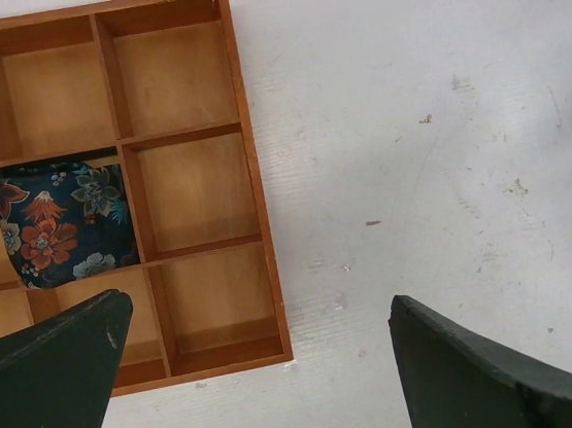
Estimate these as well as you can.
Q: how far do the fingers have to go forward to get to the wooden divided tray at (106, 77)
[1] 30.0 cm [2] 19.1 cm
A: [2]
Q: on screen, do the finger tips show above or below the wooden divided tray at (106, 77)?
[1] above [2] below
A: [2]
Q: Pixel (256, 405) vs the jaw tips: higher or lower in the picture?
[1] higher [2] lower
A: [2]
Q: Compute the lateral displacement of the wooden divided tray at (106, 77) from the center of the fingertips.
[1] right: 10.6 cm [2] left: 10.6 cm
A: [2]
